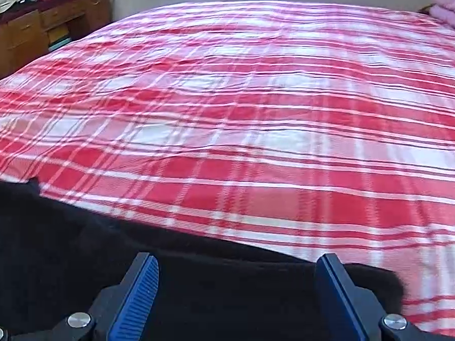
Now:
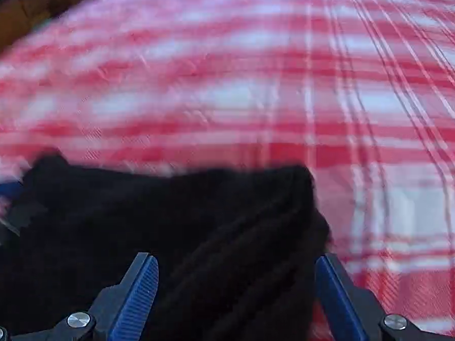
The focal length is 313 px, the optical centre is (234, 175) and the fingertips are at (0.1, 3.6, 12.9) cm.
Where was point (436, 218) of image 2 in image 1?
out of view
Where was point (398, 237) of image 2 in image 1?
out of view
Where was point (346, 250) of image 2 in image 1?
[417, 308]
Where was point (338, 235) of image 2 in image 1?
[411, 295]
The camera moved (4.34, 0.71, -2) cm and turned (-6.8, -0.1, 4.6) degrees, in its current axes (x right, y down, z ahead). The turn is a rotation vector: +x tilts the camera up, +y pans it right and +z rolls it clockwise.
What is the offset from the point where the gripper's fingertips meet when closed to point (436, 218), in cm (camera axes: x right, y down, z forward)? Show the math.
Match in image 1: out of view, so can't triangulate
Depth by eye ≈ 17.8 cm
Right of the camera ≈ 13.6 cm
Down from the camera ≈ 2.9 cm
From the fingertips = (right, down, depth) − fingertips = (13.6, 2.9, 17.8) − (0.1, 3.6, 12.9) = (13.5, -0.7, 4.9) cm
Between the fingers? no
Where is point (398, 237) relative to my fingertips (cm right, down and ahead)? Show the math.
Match in image 1: out of view, so can't triangulate
Depth by eye ≈ 17.8 cm
Right of the camera ≈ 10.5 cm
Down from the camera ≈ 4.0 cm
From the fingertips = (right, down, depth) − fingertips = (10.5, 4.0, 17.8) − (0.1, 3.6, 12.9) = (10.4, 0.4, 4.9) cm
Between the fingers? no
